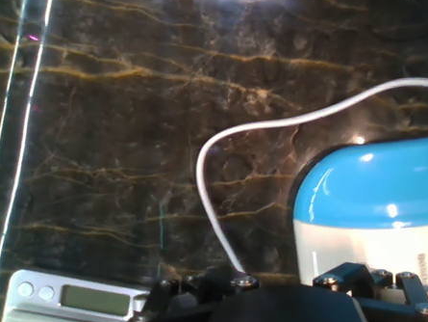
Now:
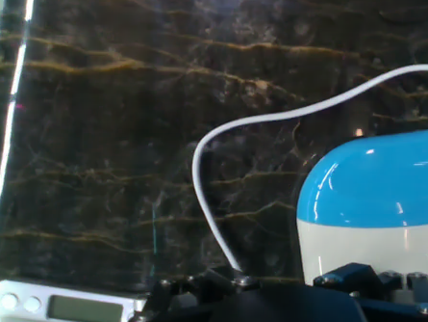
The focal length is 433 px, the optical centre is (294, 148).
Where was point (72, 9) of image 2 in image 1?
[89, 20]
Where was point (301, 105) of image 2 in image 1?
[299, 113]
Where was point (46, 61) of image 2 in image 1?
[61, 67]
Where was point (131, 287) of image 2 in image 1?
[138, 279]
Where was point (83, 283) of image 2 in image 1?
[91, 275]
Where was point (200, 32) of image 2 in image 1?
[205, 44]
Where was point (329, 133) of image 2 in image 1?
[324, 140]
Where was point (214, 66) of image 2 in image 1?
[218, 75]
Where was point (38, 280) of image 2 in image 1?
[53, 270]
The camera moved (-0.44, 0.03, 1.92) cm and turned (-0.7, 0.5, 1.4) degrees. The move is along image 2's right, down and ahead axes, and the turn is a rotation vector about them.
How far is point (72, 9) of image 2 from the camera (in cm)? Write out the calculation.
In image 1: (89, 20)
Lens distortion: small
With the camera's turn undone = (89, 20) rotated by (0.7, -0.5, -1.4) degrees = (80, 19)
Disparity in y = 19 - 9 = 10 px
Pixels from centre = 19 - 148 = -129 px
Depth = (focal length * move down - pixels from centre * move ahead) / disparity = (433 * 0.03 - (-129) * 1.92) / 10 = (12.99 - (-247.68)) / 10 = 260.67 / 10 = 26.1 cm
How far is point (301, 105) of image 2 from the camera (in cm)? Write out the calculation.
In image 1: (299, 113)
Lens distortion: small
With the camera's turn undone = (299, 113) rotated by (0.7, -0.5, -1.4) degrees = (294, 108)
Disparity in x = 294 - 301 = -7 px, too small to triangulate
Depth by eye ~ 27.4 cm
